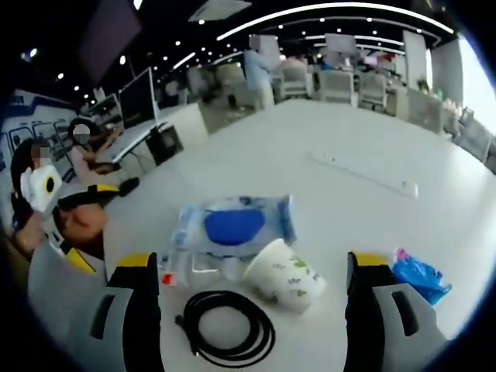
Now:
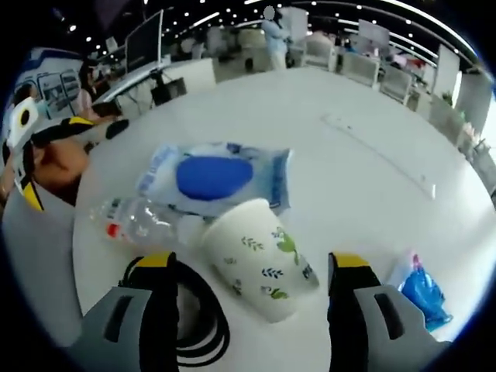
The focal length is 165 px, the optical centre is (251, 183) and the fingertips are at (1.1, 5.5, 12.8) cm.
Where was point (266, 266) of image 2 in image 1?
[290, 277]
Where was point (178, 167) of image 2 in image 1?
[204, 222]
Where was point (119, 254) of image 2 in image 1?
[172, 297]
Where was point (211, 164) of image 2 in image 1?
[231, 217]
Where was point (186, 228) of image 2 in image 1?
[229, 268]
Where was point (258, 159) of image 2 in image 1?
[266, 206]
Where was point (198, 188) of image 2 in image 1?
[227, 237]
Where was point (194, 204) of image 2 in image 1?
[227, 250]
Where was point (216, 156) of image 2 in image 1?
[233, 210]
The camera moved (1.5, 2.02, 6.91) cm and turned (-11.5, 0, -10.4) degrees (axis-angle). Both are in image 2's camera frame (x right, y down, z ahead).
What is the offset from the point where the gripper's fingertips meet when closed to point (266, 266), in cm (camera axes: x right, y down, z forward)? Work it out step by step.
Match in image 1: (290, 277)
Lens distortion: too large to triangulate
Depth by eye ≈ 9.0 cm
Right of the camera ≈ 1.0 cm
Down from the camera ≈ 5.0 cm
From the fingertips = (right, down, depth) - fingertips = (1.0, 5.0, 9.0) - (1.1, 5.5, 12.8) = (-0.1, -0.5, -3.8) cm
Between the fingers? maybe
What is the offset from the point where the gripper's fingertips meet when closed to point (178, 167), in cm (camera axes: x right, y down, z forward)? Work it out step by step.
Match in image 1: (204, 222)
Lens distortion: too large to triangulate
Depth by eye ≈ 22.7 cm
Right of the camera ≈ -10.7 cm
Down from the camera ≈ -2.4 cm
From the fingertips = (right, down, depth) - fingertips = (-10.7, -2.4, 22.7) - (1.1, 5.5, 12.8) = (-11.8, -7.9, 9.9) cm
Between the fingers? no
